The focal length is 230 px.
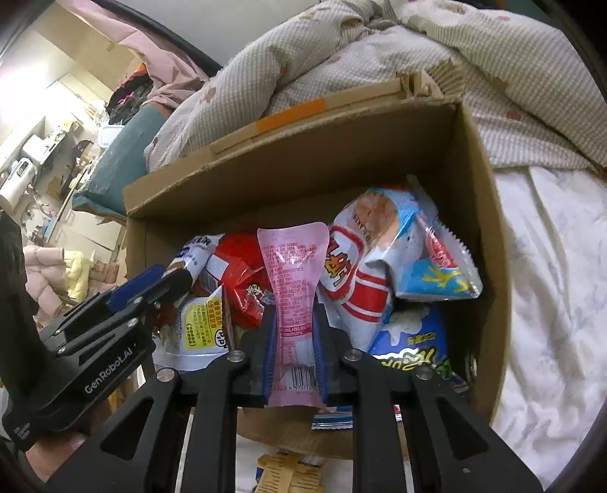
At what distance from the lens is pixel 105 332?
85 mm

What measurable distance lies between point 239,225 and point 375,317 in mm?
183

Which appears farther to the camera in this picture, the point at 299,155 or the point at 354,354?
the point at 299,155

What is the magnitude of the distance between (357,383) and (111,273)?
2.482 metres

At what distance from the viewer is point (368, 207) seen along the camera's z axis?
136 millimetres

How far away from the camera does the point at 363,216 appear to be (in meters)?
0.137

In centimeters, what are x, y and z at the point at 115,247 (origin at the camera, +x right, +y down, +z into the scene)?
(-198.3, -5.7, 202.9)

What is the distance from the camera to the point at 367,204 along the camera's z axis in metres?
0.139

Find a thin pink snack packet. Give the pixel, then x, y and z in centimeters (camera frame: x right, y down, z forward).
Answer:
[292,288], at (-0.1, 2.0, 13.1)

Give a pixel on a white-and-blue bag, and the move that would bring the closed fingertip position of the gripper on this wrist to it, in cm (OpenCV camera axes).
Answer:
(414, 250), offset (5.5, -3.7, -3.0)

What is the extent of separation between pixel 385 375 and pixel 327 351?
2.4 cm

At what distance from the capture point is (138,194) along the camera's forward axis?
20.3cm

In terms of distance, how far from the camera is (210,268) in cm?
17.4

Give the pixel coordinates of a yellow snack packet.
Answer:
(288, 474)

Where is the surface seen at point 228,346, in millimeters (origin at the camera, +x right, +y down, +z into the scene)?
(-46, 65, 149)

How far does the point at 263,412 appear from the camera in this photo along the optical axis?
0.150m

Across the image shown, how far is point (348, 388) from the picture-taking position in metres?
0.065

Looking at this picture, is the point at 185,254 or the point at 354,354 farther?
the point at 185,254

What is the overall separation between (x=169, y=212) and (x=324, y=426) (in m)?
0.221

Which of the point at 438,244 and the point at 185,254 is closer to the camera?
the point at 438,244
